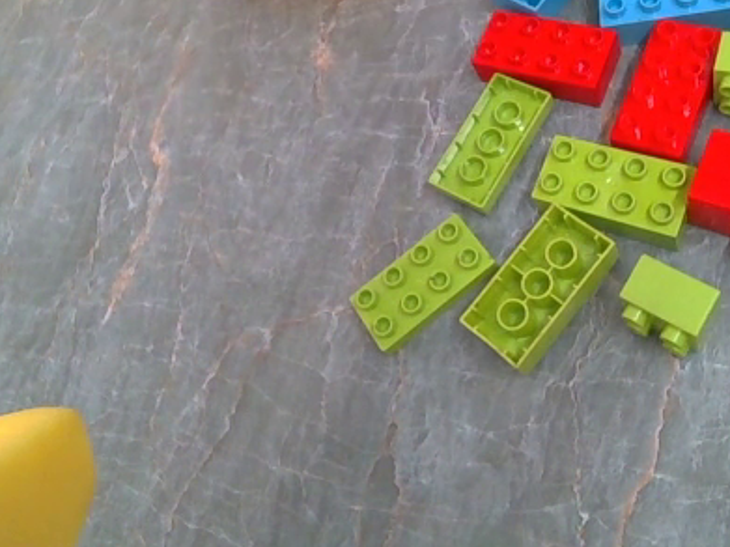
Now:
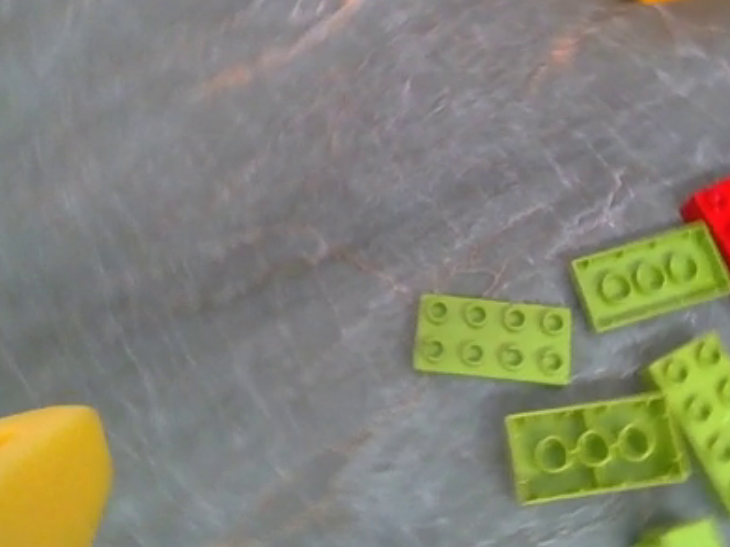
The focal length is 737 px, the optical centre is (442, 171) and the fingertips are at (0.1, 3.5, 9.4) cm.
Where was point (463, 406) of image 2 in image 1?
[442, 346]
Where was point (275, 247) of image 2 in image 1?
[234, 363]
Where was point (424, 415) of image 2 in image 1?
[421, 376]
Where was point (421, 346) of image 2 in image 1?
[374, 332]
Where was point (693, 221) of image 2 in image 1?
[490, 78]
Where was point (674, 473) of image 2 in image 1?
[604, 246]
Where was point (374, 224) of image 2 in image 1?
[287, 285]
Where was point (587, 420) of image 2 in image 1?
[519, 270]
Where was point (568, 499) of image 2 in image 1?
[554, 334]
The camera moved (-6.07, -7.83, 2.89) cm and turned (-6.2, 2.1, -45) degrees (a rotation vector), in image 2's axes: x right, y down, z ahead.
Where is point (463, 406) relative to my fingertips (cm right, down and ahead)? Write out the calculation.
Match in image 1: (442, 346)
Lens distortion: small
Corrected for the turn = (442, 346) rotated by (6.2, -2.1, 45) degrees = (325, 212)
Shift in y = 212 - 406 = -194 px
Pixels from centre = 212 - 171 = 41 px
Depth = (focal length * move down - pixels from centre * move ahead) / shift = (737 * (-7.83) - 41 * 2.89) / (-194) = (-5770.71 - 118.49) / (-194) = -5889.2 / (-194) = 30.4 cm
Right of the camera = (x - centre x) * depth / focal length = (463 - 442) * 30.4 / 737 = 0.9 cm
Down from the camera = (y - centre y) * depth / focal length = (406 - 171) * 30.4 / 737 = 9.7 cm
From the fingertips = (right, down, depth) - fingertips = (0.9, 9.7, 30.4) - (0.1, 3.5, 9.4) = (0.8, 6.2, 21.0) cm
Between the fingers? no
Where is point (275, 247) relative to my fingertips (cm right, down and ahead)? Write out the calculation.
Match in image 1: (234, 363)
Lens distortion: small
Corrected for the turn = (234, 363) rotated by (6.2, -2.1, 45) degrees = (163, 77)
Shift in y = 77 - 247 = -170 px
Pixels from centre = 77 - 171 = -94 px
Depth = (focal length * move down - pixels from centre * move ahead) / shift = (737 * (-7.83) - (-94) * 2.89) / (-170) = (-5770.71 - (-271.66)) / (-170) = -5499.05 / (-170) = 32.3 cm
Right of the camera = (x - centre x) * depth / focal length = (275 - 442) * 32.3 / 737 = -7.3 cm
Down from the camera = (y - centre y) * depth / focal length = (247 - 171) * 32.3 / 737 = 3.3 cm
From the fingertips = (right, down, depth) - fingertips = (-7.3, 3.3, 32.3) - (0.1, 3.5, 9.4) = (-7.4, -0.2, 22.9) cm
Between the fingers? no
